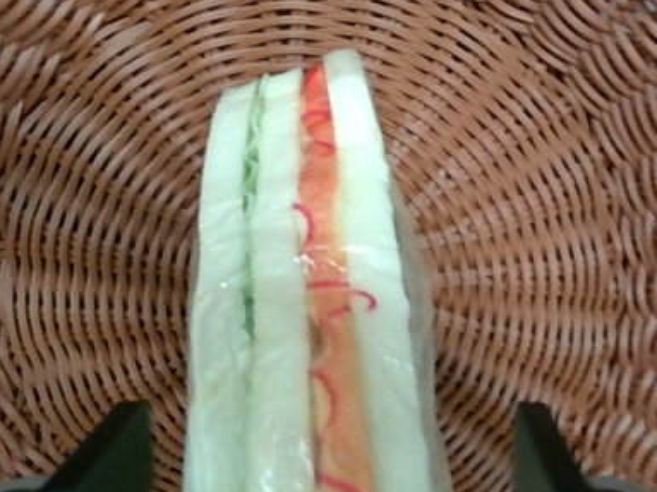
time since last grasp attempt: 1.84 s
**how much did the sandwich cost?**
Can't tell from the photo.

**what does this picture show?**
A plastic-wrapped layered sandwich in a brown wicker basket, with two dark gripper tips at the bottom of the view.

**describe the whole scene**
A white-bread sandwich in clear wrapping stands out against a brown woven wicker surface. Its layers show a green filling on one side and an orange filling with thin red strands on the other. Dark gripper fingertips are visible at the lower left and lower right.

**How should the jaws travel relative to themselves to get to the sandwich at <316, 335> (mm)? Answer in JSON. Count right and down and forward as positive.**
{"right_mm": -3, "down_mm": -26, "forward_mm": -14}

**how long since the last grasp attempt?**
It's been 1.84 s since the last grasp attempt.

